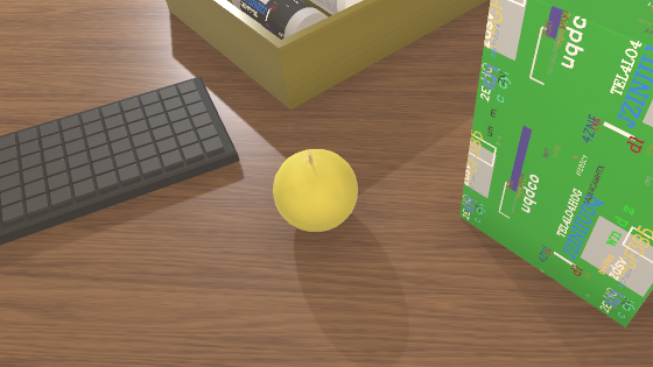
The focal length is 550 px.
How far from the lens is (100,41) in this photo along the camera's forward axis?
0.686 m

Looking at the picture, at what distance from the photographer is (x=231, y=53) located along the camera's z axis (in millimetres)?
625

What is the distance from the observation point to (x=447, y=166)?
0.502 metres

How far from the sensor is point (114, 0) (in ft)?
2.454

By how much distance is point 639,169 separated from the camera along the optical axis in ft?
0.965

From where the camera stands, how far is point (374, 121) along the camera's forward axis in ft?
1.808

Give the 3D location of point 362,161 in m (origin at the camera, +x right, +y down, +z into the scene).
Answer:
(0.034, -0.021, 0.516)

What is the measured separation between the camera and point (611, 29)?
263 mm

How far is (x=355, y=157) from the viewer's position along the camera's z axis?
0.520m

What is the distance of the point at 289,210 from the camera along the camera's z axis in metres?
0.431
